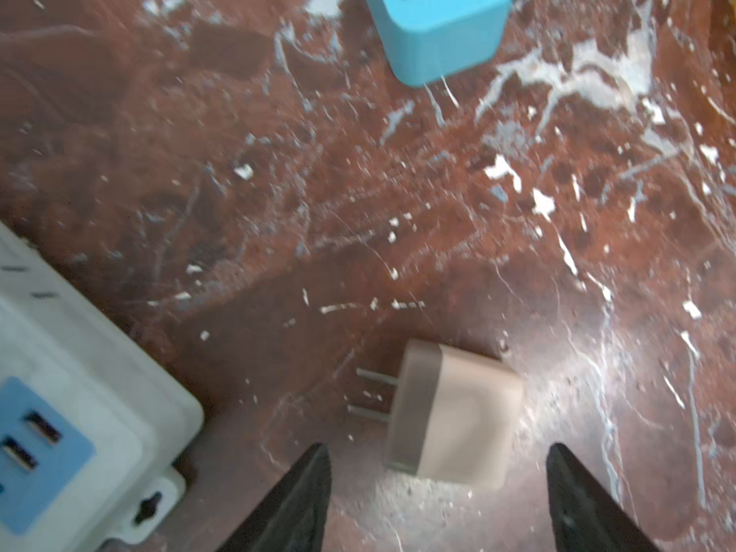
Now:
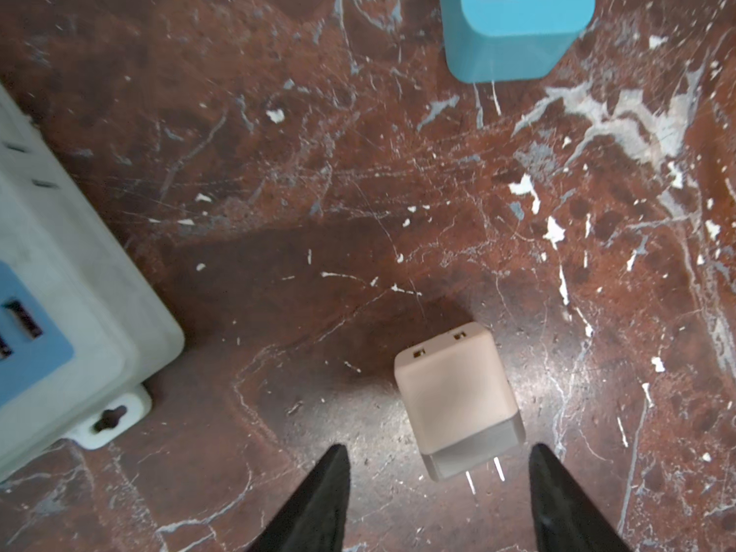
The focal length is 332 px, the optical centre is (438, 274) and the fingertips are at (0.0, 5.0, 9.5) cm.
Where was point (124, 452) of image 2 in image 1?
[169, 540]
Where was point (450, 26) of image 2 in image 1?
[385, 37]
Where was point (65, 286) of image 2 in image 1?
[74, 385]
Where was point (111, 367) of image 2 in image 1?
[131, 454]
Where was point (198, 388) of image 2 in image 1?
[227, 456]
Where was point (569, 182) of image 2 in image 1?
[544, 151]
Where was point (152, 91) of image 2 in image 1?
[128, 183]
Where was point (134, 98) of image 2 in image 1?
[114, 194]
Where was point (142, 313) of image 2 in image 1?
[156, 393]
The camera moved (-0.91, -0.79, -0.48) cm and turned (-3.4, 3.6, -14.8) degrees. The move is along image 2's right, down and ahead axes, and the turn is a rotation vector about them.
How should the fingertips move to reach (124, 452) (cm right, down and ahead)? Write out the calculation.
Same point in image 1: (169, 540)
Lens distortion: small, but non-square pixels can throw off triangulation
Estimated depth ≈ 13.5 cm
Right of the camera ≈ -12.9 cm
Down from the camera ≈ 6.8 cm
Offset = (right, down, depth) - fingertips = (-12.9, 6.8, 13.5) - (0.0, 5.0, 9.5) = (-12.9, 1.8, 4.0) cm
Between the fingers? no
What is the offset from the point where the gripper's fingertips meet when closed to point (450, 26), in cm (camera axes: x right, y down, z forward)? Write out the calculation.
Same point in image 1: (385, 37)
Lens distortion: small
Corrected for the turn = (385, 37) rotated by (3.4, -3.6, 14.8) degrees = (429, -4)
Shift in y = -4 - 26 = -30 px
Pixels from centre = -4 - 274 = -278 px
Depth = (focal length * move down - pixels from centre * move ahead) / shift = (332 * (-0.79) - (-278) * (-0.48)) / (-30) = (-262.28 - 133.44) / (-30) = -395.72 / (-30) = 13.2 cm
Right of the camera ≈ 0.5 cm
Down from the camera ≈ -9.3 cm
Offset = (right, down, depth) - fingertips = (0.5, -9.3, 13.2) - (0.0, 5.0, 9.5) = (0.5, -14.3, 3.7) cm
Between the fingers? no
